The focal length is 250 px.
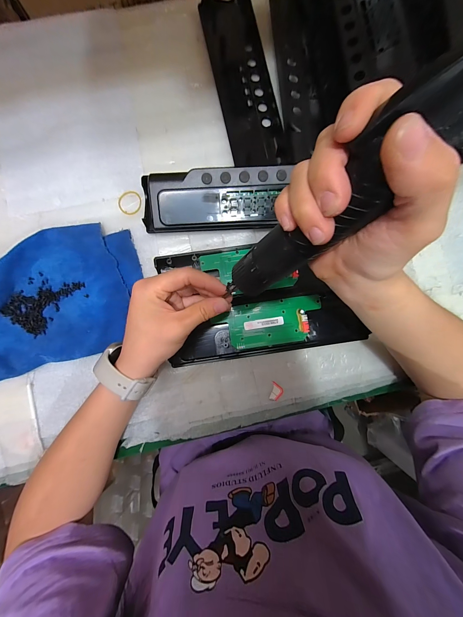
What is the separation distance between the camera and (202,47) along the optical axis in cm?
33.7

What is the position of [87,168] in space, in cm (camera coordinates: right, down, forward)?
(-18.5, -18.0, 32.1)

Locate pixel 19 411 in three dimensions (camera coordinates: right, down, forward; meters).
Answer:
(-0.257, 0.125, 0.303)

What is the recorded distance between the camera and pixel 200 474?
0.281 meters

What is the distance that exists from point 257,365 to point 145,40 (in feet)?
1.512

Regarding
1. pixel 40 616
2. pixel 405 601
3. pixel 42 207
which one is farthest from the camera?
pixel 42 207

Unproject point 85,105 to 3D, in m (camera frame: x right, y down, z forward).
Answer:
(-0.191, -0.267, 0.329)

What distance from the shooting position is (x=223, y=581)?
0.186 meters

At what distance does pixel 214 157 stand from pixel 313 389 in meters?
0.327

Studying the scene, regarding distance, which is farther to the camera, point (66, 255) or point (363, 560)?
point (66, 255)

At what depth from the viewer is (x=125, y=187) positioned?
12.84 inches

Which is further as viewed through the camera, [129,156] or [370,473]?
[129,156]

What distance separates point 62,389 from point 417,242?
37.7 cm

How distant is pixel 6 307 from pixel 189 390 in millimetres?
246

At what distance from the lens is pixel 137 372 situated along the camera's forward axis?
0.231 meters

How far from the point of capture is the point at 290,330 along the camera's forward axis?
0.310 metres

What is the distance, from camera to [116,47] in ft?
1.115

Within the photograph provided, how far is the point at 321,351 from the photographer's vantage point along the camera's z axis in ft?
1.050

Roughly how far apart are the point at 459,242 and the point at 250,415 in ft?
1.175

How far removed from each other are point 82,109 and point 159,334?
327mm

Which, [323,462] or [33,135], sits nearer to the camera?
[323,462]

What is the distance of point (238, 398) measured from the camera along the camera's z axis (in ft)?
1.033

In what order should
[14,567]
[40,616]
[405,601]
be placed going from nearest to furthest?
[405,601]
[40,616]
[14,567]
